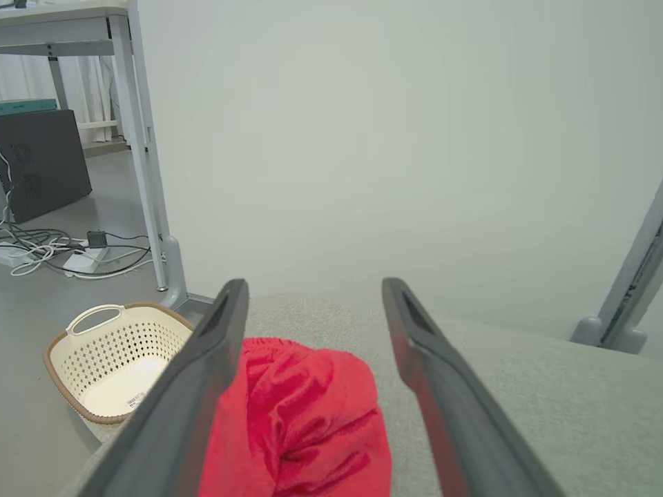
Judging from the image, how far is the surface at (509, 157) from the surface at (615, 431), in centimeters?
Approx. 46.2 centimeters
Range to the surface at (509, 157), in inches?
Approx. 23.5 inches
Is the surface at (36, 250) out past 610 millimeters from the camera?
Yes
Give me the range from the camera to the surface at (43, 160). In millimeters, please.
Approx. 1545 millimeters
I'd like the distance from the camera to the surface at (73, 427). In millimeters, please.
Approx. 626 millimeters
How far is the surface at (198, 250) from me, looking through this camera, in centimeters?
Approx. 87.7 centimeters
